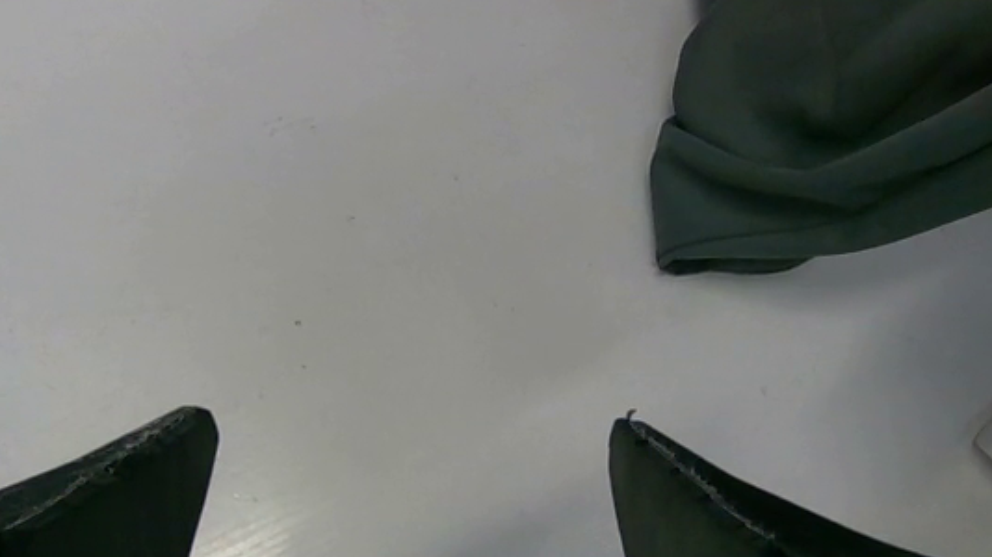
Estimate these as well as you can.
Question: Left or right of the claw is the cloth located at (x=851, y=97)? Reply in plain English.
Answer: Right, I think.

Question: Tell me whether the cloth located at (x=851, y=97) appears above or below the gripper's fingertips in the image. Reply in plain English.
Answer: In the image, the cloth located at (x=851, y=97) is above the gripper's fingertips.

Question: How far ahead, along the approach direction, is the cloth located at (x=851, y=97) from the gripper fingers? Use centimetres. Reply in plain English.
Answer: 21.4 cm.

